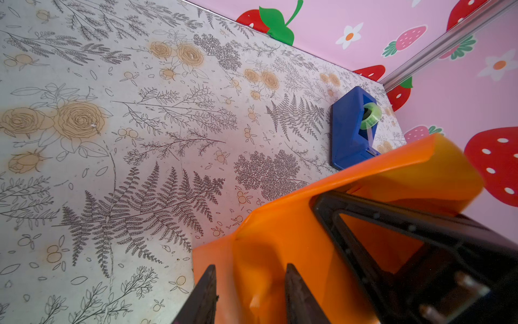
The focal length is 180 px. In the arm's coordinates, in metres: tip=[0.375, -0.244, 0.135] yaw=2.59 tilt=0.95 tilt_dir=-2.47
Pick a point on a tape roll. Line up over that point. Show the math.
Tape roll: at (373, 114)
Where the gripper would land: (201, 265)
Offset right in the image ≈ 0.272 m
Offset up in the image ≈ 0.227 m
Image right, in the arm's axes = (cos(yaw), sin(yaw)) = (cos(2.59), sin(2.59)) = (-0.852, 0.524)
Image up, in the arm's axes = (-sin(yaw), cos(yaw)) = (-0.524, -0.852)
Move = offset right × image right + offset up × image up = 0.272 × (-0.852, 0.524) + 0.227 × (-0.524, -0.852) = (-0.351, -0.051) m
New position = tip + move = (0.375, -0.244) + (-0.351, -0.051) = (0.024, -0.295) m
Distance to move = √((-0.351)² + (-0.051)²) = 0.355 m
Lined up already (within 0.02 m)? 0.355 ≥ 0.02, so no
